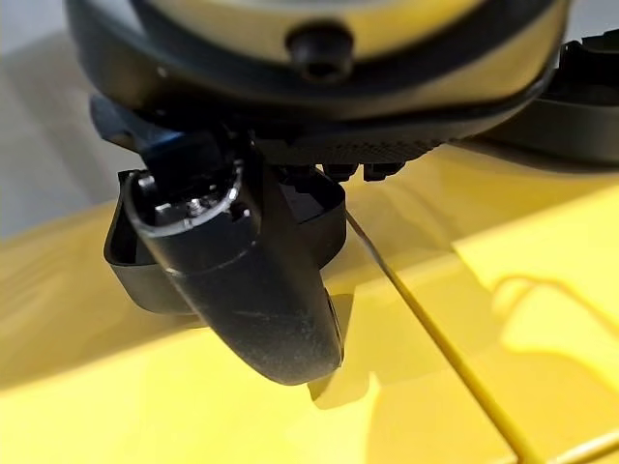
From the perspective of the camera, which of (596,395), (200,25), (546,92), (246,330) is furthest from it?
(546,92)

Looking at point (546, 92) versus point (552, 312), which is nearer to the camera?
point (552, 312)

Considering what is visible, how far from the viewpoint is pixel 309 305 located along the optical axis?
71 mm

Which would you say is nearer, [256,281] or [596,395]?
[256,281]

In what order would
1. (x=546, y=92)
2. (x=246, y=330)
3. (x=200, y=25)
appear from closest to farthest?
(x=200, y=25)
(x=246, y=330)
(x=546, y=92)

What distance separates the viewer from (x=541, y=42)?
4.7cm

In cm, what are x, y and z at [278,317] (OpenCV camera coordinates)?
(-0.7, 1.7, 6.5)

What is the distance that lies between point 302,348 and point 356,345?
0.054 metres

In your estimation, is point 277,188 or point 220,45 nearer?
point 220,45

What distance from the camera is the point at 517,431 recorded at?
0.092 m

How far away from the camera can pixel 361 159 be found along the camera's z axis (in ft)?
0.240

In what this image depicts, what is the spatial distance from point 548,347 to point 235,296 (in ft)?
0.392

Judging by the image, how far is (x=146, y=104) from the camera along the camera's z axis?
5.2 centimetres

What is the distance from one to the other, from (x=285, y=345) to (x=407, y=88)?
0.196 ft

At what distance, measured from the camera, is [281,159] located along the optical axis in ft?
0.229

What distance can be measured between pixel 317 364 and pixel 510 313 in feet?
0.302

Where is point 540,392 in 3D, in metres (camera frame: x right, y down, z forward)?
(0.077, 0.051, 0.098)

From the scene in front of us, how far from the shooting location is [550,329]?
0.114 m

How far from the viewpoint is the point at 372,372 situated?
0.364 ft

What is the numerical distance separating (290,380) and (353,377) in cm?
3.9

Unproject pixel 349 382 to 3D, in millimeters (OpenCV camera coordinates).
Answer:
(15, 53, 110)

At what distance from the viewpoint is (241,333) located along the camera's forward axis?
0.213 ft

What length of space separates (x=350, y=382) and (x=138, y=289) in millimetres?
112
